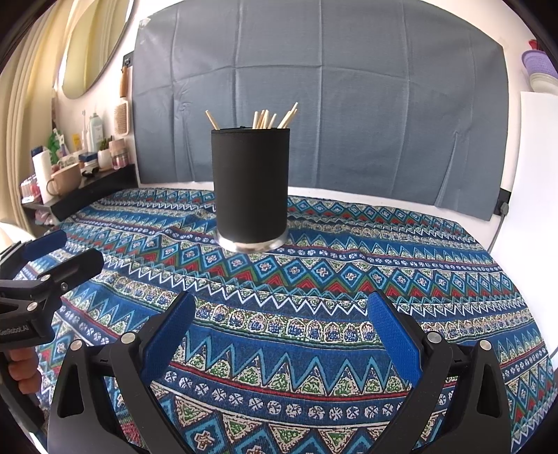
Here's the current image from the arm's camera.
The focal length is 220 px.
The dark round holder cup at pixel x=250, y=160 is roughly 101 mm across.
The segment joining the dark round holder cup at pixel x=250, y=160 and the grey sheet at pixel x=400, y=89 has a length of 416 mm.
As for the dark round holder cup at pixel x=250, y=160 and the grey sheet at pixel x=400, y=89, the farther away is the grey sheet.
